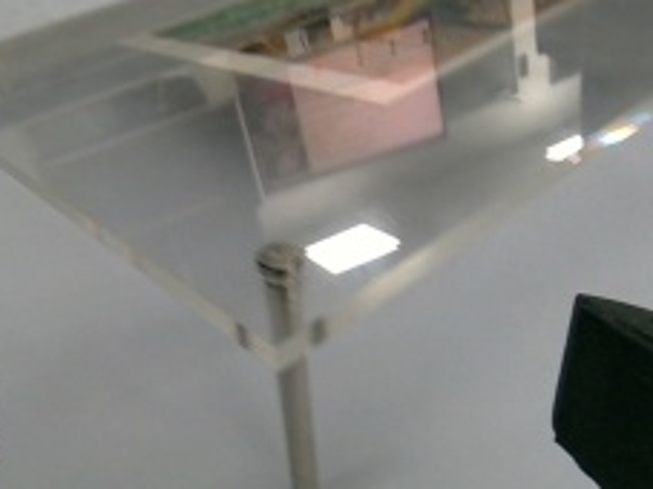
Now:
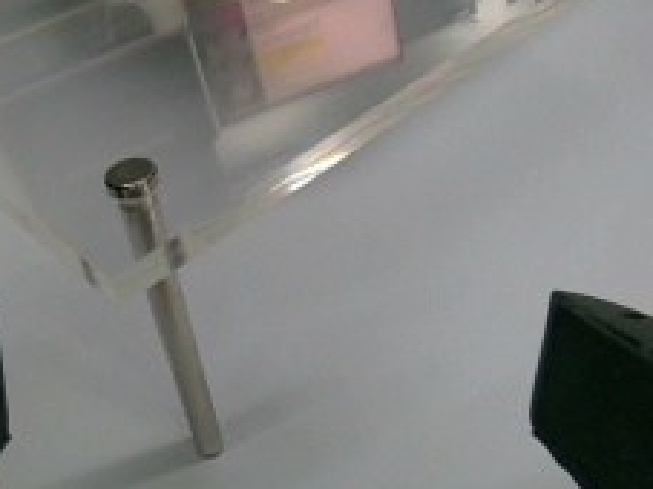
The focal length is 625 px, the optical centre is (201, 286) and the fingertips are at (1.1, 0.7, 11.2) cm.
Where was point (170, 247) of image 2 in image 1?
[315, 324]
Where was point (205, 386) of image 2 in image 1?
[312, 450]
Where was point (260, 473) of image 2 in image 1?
out of view
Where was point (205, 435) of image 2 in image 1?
out of view
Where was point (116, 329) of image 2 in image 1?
[218, 389]
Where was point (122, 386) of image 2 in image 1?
[225, 444]
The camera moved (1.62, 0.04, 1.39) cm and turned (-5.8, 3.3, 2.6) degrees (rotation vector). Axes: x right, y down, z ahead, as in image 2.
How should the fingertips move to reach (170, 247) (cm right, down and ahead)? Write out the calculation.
Match in image 1: (315, 324)
Lens distortion: small
With the camera's turn undone = (315, 324) rotated by (5.8, -3.3, -2.6) degrees = (278, 256)
Parallax in x = 278 − 170 = 108 px
Pixels from centre = 278 − 201 = 77 px
Depth = (focal length × move right − pixels from centre × move ahead) ÷ parallax = (625 × 1.62 − 77 × 1.39) ÷ 108 = (1012.5 − 107.03) ÷ 108 = 905.47 ÷ 108 = 8.4 cm
Right of the camera = (x − centre x) × depth ÷ focal length = (170 − 201) × 8.4 ÷ 625 = -0.4 cm
Down from the camera = (y − centre y) × depth ÷ focal length = (247 − 286) × 8.4 ÷ 625 = -0.5 cm
Offset = (right, down, depth) − fingertips = (-0.4, -0.5, 8.4) − (1.1, 0.7, 11.2) = (-1.5, -1.2, -2.8) cm
Is that point where the fingertips would close? no
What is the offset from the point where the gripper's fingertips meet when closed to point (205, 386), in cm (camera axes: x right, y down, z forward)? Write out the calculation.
Match in image 1: (312, 450)
Lens distortion: small
With the camera's turn undone = (312, 450) rotated by (5.8, -3.3, -2.6) degrees = (279, 379)
Parallax in x = 279 − 205 = 74 px
Pixels from centre = 279 − 201 = 78 px
Depth = (focal length × move right − pixels from centre × move ahead) ÷ parallax = (625 × 1.62 − 78 × 1.39) ÷ 74 = (1012.5 − 108.42) ÷ 74 = 904.08 ÷ 74 = 12.2 cm
Right of the camera = (x − centre x) × depth ÷ focal length = (205 − 201) × 12.2 ÷ 625 = 0.1 cm
Down from the camera = (y − centre y) × depth ÷ focal length = (386 − 286) × 12.2 ÷ 625 = 2.0 cm
Offset = (right, down, depth) − fingertips = (0.1, 2.0, 12.2) − (1.1, 0.7, 11.2) = (-1.0, 1.3, 1.0) cm
Is that point where the fingertips would close? maybe
